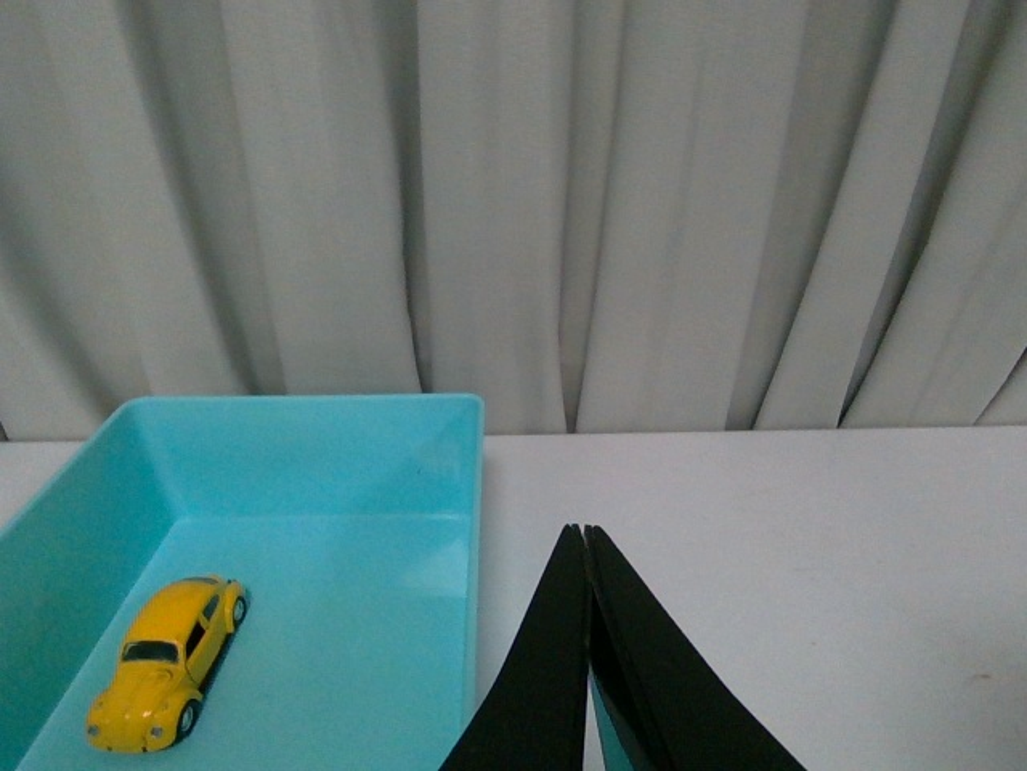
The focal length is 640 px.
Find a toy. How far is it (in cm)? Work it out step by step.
Position in the image: (148, 710)
Edges: (122, 642), (204, 682)
Span in the image = sqrt((204 - 122)^2 + (682 - 642)^2) = 91 px
Physical span ≈ 4.7 cm
Distance = focal length * physical span / span in the image = 640 * 4.7 / 91 = 33.1 cm
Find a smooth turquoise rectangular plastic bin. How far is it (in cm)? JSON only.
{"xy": [337, 505], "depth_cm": 47.4}
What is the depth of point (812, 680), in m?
0.38
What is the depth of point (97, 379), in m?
0.55
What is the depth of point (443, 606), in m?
0.41
